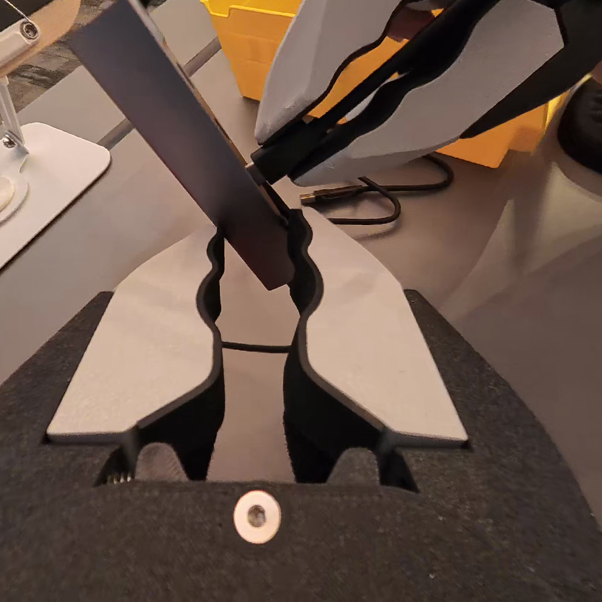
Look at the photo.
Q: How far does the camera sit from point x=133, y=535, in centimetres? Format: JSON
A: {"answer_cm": 5.0}
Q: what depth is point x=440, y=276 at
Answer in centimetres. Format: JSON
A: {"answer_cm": 28.0}
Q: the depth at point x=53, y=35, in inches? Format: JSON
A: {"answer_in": 10.0}
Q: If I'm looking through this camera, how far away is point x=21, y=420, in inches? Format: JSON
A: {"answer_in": 2.5}
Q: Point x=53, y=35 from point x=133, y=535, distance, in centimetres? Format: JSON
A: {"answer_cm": 35.5}
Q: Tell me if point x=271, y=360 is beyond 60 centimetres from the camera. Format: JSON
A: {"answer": false}
